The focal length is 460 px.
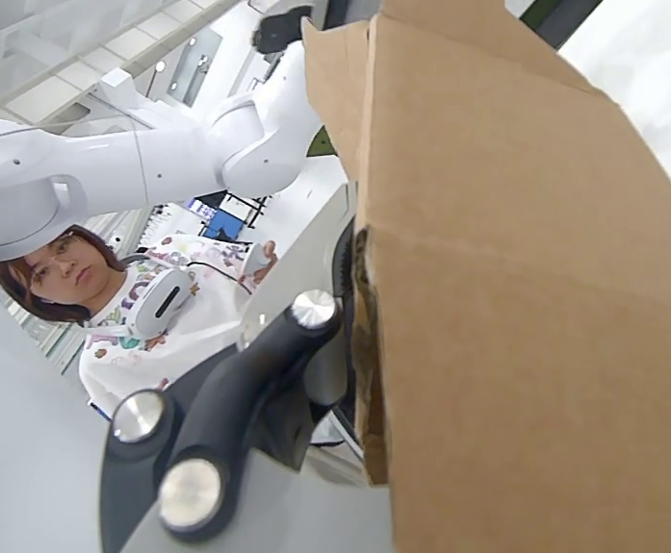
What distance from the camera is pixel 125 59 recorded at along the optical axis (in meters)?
5.025

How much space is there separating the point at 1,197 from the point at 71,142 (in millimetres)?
87

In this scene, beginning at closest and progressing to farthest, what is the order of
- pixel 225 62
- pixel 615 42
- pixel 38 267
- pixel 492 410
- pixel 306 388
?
pixel 492 410, pixel 306 388, pixel 615 42, pixel 38 267, pixel 225 62

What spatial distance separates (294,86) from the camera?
0.457m

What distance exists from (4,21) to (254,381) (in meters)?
5.745

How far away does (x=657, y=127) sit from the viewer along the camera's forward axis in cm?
31.7

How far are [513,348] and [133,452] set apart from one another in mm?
57

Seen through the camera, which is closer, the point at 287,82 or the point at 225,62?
the point at 287,82

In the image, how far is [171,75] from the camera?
547.6cm

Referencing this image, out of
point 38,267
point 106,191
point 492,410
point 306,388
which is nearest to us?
point 492,410

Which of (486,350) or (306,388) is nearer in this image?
(486,350)

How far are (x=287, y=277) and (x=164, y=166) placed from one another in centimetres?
49.0

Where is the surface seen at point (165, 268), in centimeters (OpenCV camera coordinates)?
(-35.7, -2.3, 102.2)

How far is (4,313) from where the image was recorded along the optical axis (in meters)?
0.416

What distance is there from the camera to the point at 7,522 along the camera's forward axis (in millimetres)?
375

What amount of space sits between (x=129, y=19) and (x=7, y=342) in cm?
627.2

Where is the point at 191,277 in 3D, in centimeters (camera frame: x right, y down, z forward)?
(-30.1, -0.6, 101.7)

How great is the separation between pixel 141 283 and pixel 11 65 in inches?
192.68

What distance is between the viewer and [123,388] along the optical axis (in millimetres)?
953

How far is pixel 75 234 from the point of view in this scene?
96.4cm

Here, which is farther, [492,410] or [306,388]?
[306,388]

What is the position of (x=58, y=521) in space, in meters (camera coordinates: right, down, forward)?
(-0.211, 0.186, 0.403)

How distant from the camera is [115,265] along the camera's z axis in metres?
1.022
